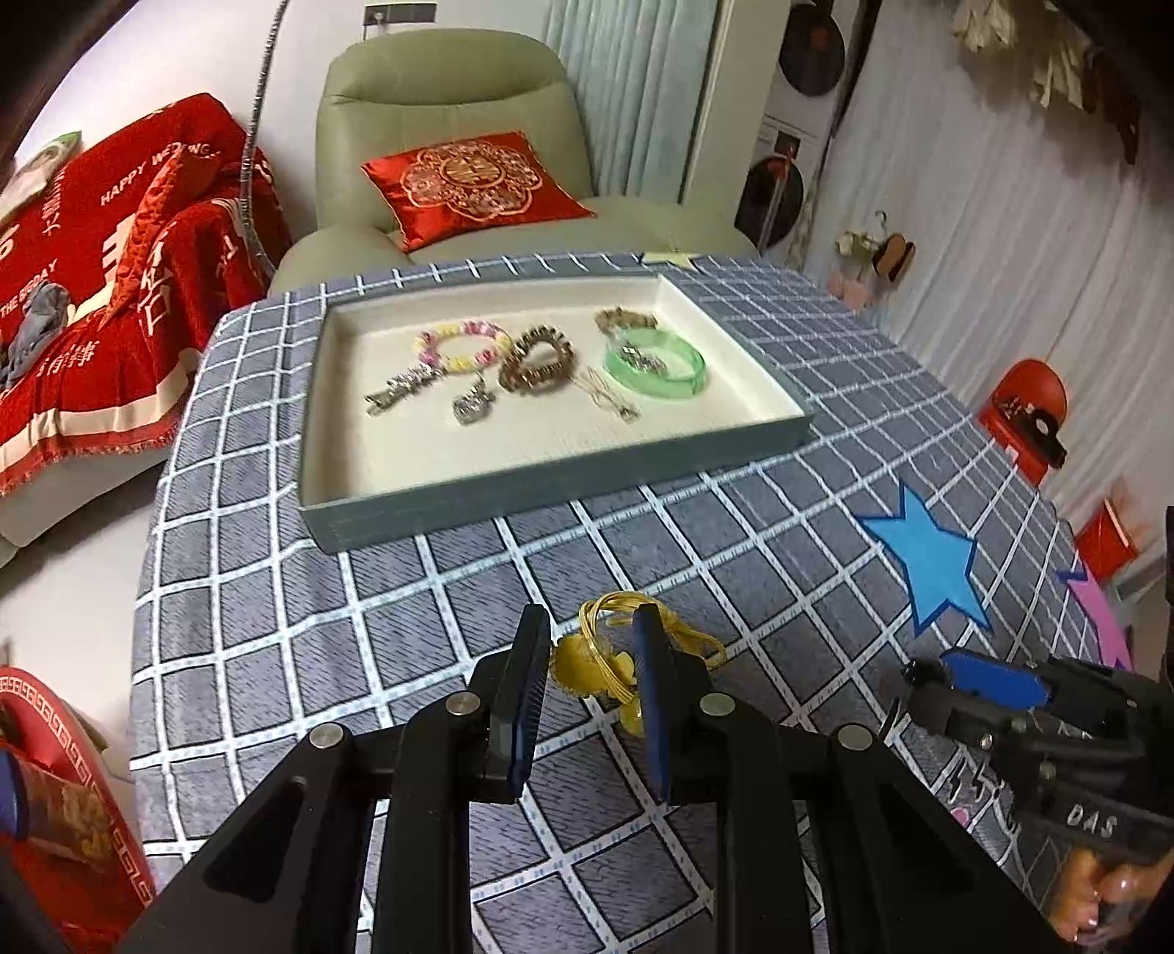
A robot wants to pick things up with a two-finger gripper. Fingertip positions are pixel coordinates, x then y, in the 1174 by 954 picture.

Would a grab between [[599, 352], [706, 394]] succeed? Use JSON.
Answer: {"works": true}

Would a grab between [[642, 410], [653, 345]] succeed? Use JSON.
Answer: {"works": false, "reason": "finger_hits_object"}

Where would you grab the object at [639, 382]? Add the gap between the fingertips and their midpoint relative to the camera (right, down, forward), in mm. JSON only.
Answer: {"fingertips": [[596, 346], [715, 380]], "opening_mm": 90, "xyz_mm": [46, -100, 313]}

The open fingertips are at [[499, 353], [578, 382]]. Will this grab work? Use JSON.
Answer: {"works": true}

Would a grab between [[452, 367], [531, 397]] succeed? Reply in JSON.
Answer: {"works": false, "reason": "slips"}

